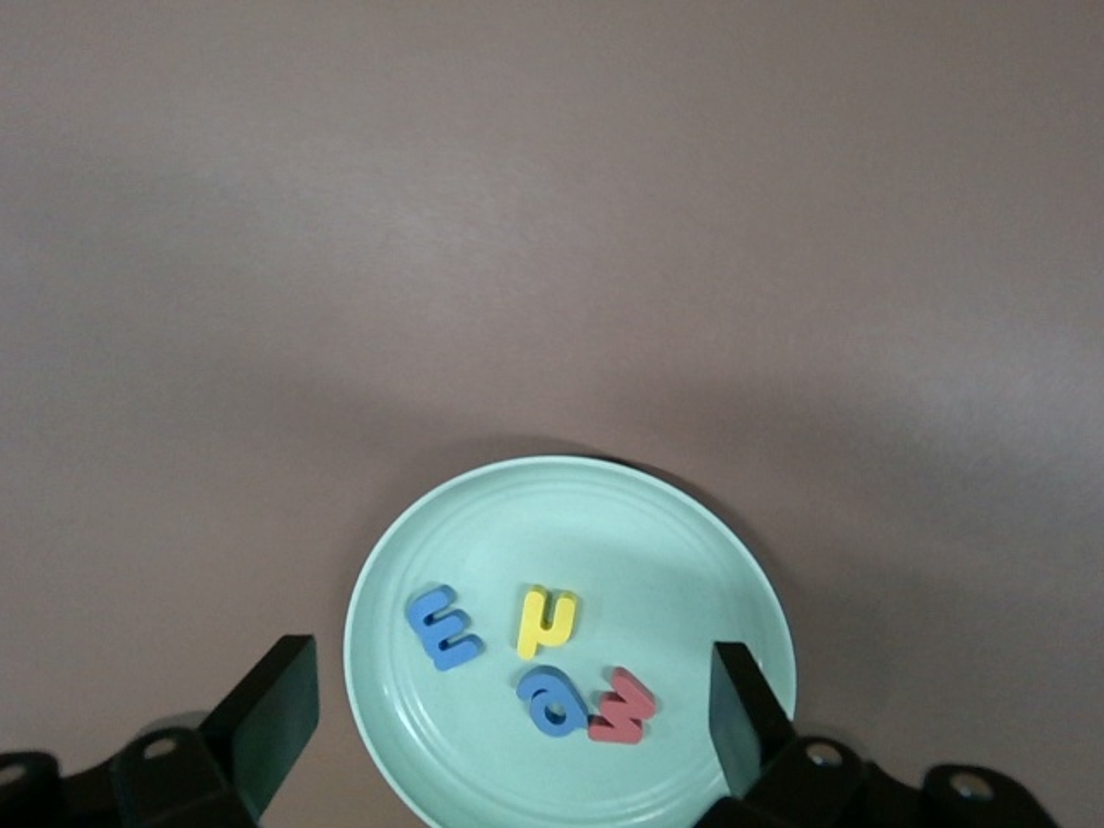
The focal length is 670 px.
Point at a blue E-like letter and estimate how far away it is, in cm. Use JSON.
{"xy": [444, 627], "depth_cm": 31.3}
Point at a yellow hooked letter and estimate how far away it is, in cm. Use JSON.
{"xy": [545, 630], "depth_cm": 30.4}
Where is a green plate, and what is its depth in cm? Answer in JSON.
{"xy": [690, 537], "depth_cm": 29.4}
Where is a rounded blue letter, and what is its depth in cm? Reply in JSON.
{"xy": [556, 702], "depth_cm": 31.4}
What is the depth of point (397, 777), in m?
0.31
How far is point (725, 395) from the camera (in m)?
0.29
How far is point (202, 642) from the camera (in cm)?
34.6
